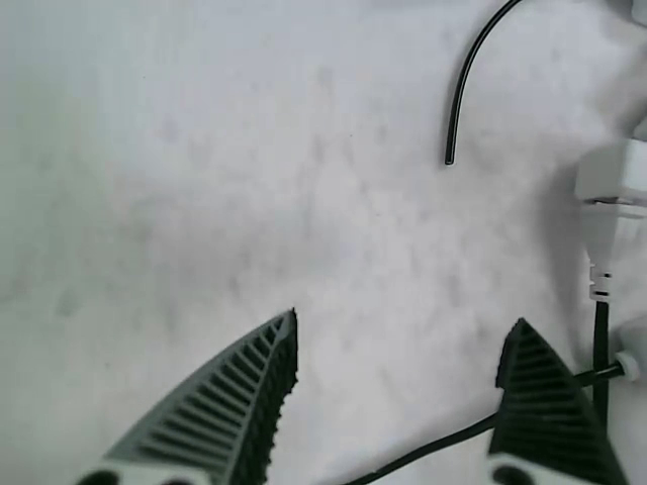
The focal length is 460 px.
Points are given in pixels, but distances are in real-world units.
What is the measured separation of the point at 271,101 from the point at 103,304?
0.110 meters

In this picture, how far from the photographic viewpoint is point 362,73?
200mm

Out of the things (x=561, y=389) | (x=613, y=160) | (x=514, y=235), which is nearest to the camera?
(x=561, y=389)

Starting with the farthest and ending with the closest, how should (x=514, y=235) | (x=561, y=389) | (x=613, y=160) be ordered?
(x=514, y=235)
(x=613, y=160)
(x=561, y=389)

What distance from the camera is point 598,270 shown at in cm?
18.0

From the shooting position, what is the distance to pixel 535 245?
0.193 metres

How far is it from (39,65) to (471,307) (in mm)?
212

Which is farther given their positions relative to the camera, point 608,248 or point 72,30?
point 72,30

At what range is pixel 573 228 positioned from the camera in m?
0.194

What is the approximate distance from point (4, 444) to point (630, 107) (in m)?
0.297

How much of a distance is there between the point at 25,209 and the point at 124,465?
156mm

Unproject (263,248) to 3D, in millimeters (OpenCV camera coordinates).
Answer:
(-26, 2, 191)

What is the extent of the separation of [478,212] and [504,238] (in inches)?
0.61

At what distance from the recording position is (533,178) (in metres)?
0.196

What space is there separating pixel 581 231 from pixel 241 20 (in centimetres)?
17.1

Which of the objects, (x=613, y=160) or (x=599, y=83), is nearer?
(x=613, y=160)

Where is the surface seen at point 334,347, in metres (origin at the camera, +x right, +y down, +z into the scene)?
(0.004, 0.043, 0.188)

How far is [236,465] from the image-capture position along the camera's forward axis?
0.260ft

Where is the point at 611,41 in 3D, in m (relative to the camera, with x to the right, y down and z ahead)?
(0.127, -0.089, 0.202)

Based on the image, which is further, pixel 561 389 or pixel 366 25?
pixel 366 25

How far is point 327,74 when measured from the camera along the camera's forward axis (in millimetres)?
200

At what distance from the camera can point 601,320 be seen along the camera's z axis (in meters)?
0.183

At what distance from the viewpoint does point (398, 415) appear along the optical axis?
185 mm
